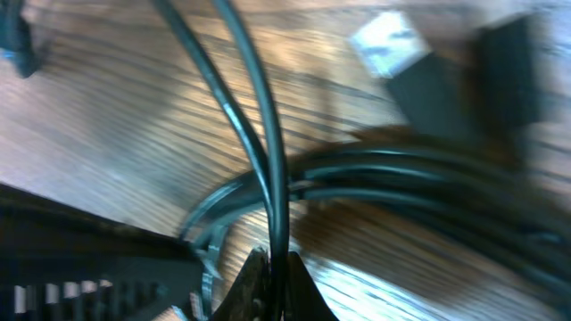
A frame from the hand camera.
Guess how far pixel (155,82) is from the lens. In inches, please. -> The depth is 4.8 in.
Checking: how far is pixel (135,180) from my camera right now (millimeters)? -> Close to 146 mm.
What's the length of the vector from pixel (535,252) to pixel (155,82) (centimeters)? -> About 13.9 cm, straight-line.
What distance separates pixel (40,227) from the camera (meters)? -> Around 0.079 m.
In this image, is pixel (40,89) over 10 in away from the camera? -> No
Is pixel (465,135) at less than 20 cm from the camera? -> Yes
